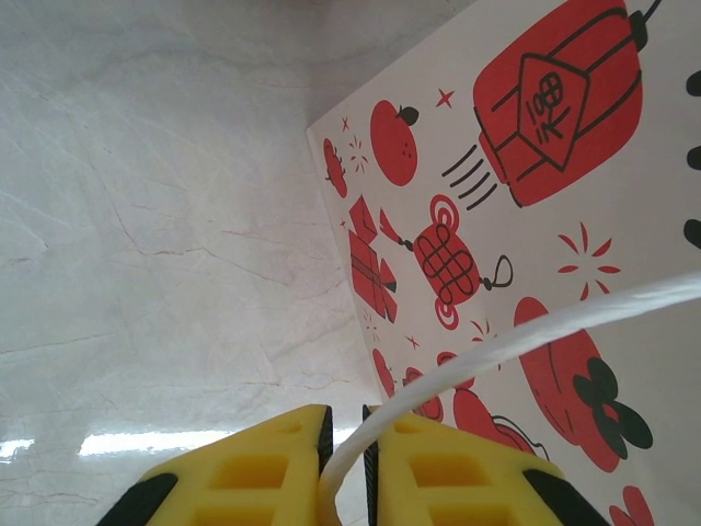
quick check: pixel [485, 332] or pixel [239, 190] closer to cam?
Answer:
Pixel [485, 332]
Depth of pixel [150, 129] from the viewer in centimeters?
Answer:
Approximately 25.1 cm
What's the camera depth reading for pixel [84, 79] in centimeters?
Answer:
Approximately 23.7 cm
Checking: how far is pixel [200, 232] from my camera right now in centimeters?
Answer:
Approximately 26.5 cm
